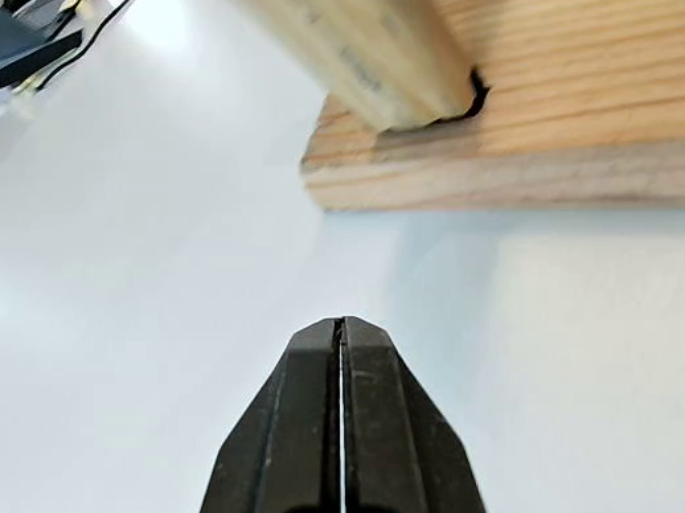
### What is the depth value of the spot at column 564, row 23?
14.8 cm

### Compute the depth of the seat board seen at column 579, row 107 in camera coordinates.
12.6 cm

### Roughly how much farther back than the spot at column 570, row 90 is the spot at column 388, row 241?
3.2 cm

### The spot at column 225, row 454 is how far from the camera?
5.8 cm

